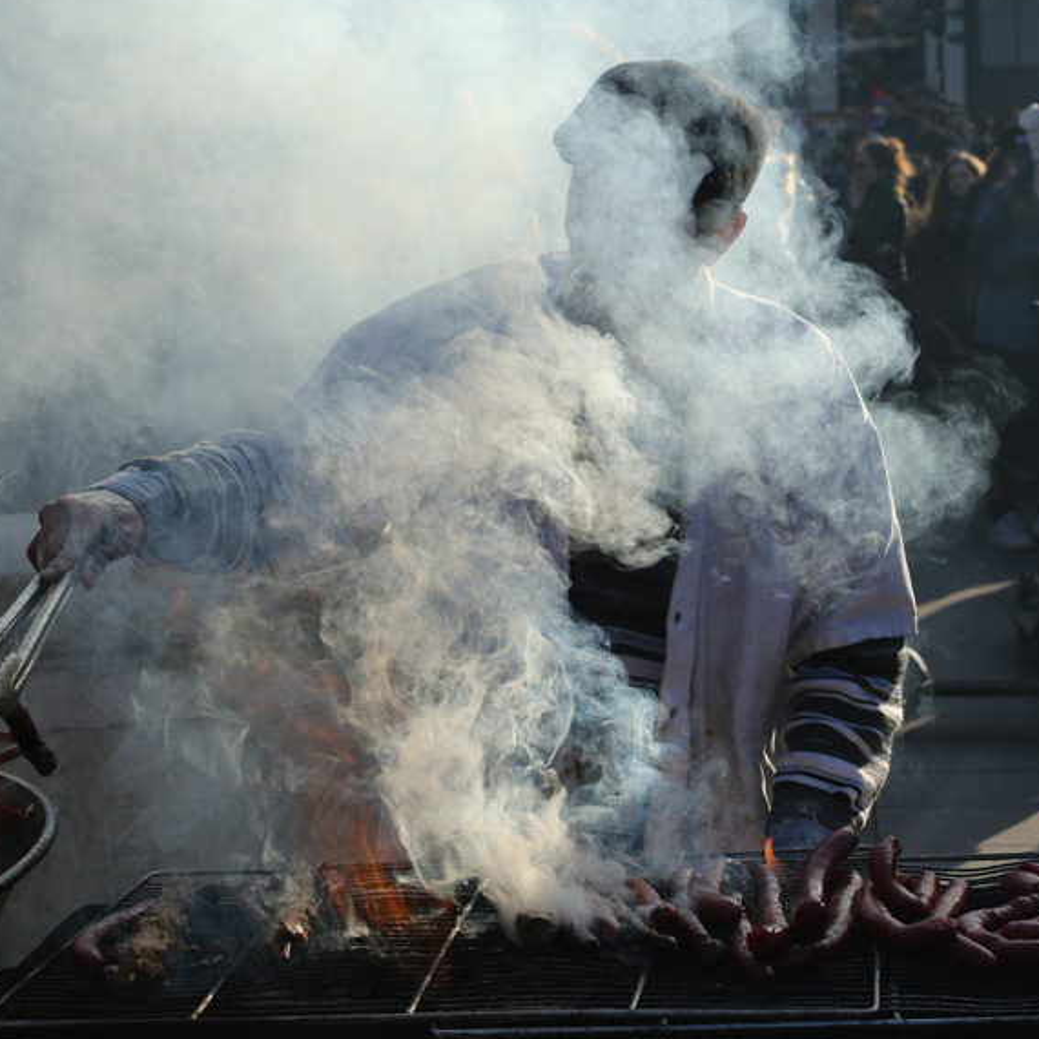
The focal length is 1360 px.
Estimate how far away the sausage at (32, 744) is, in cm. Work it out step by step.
Endpoints: (11, 709), (50, 775)
Actual size ≈ 12.2 cm
Apparent size = √((50 − 11)² + (775 − 709)²) = 77 px
Depth = focal length × actual size / apparent size = 1360 × 12.2 / 77 = 215.5 cm
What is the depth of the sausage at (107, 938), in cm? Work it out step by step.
Endpoints: (143, 900), (101, 977)
Actual size ≈ 14.4 cm
Apparent size = √((143 − 101)² + (977 − 900)²) = 88 px
Depth = focal length × actual size / apparent size = 1360 × 14.4 / 88 = 222.5 cm
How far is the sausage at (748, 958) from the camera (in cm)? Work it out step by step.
Endpoints: (739, 918), (770, 980)
Actual size ≈ 10.8 cm
Apparent size = √((770 − 739)² + (980 − 918)²) = 69 px
Depth = focal length × actual size / apparent size = 1360 × 10.8 / 69 = 212.9 cm
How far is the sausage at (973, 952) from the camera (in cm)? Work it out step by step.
Endpoints: (949, 940), (997, 970)
Actual size ≈ 8.9 cm
Apparent size = √((997 − 949)² + (970 − 940)²) = 57 px
Depth = focal length × actual size / apparent size = 1360 × 8.9 / 57 = 212.4 cm
